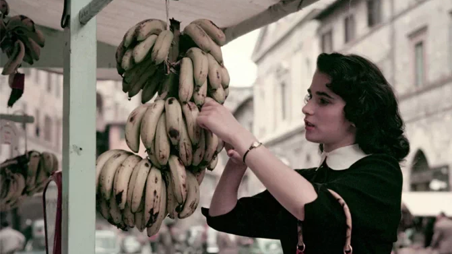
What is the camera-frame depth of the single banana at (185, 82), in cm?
239.3
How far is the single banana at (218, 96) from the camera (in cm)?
247.9
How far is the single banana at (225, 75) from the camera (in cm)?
252.5
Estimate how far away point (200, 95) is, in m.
2.412
